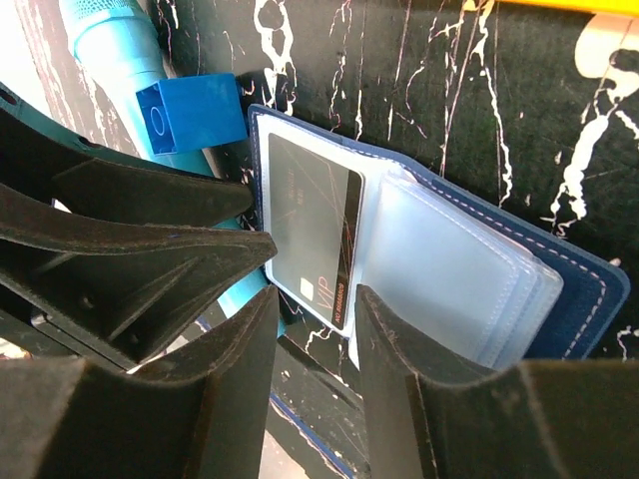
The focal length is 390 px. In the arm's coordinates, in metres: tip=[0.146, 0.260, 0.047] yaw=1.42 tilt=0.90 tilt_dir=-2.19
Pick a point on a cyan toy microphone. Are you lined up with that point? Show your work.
Cyan toy microphone: at (112, 35)
Going straight down, the gripper lands at: (361, 271)
Gap right in the image ≈ -0.164 m
Gap up in the image ≈ 0.086 m
Image right, in the arm's axes = (cos(yaw), sin(yaw)) = (cos(1.42), sin(1.42)) = (0.150, 0.989)
Image up, in the arm's axes = (-sin(yaw), cos(yaw)) = (-0.989, 0.150)
Move = gap right × image right + gap up × image up = -0.164 × (0.150, 0.989) + 0.086 × (-0.989, 0.150) = (-0.110, -0.149) m
Target = tip + move = (0.146, 0.260) + (-0.110, -0.149) = (0.036, 0.111) m
Length of the move = √((-0.110)² + (-0.149)²) = 0.185 m
Lined up (within 0.02 m)? 0.185 ≥ 0.02, so no
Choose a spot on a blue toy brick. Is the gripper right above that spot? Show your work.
Blue toy brick: at (192, 114)
Going straight down, the gripper lands at: (361, 271)
Gap right in the image ≈ -0.084 m
Gap up in the image ≈ 0.055 m
Image right, in the arm's axes = (cos(yaw), sin(yaw)) = (cos(1.42), sin(1.42)) = (0.150, 0.989)
Image up, in the arm's axes = (-sin(yaw), cos(yaw)) = (-0.989, 0.150)
Move = gap right × image right + gap up × image up = -0.084 × (0.150, 0.989) + 0.055 × (-0.989, 0.150) = (-0.067, -0.075) m
Target = tip + move = (0.146, 0.260) + (-0.067, -0.075) = (0.079, 0.185) m
Length of the move = √((-0.067)² + (-0.075)²) = 0.101 m
Lined up (within 0.02 m)? 0.101 ≥ 0.02, so no
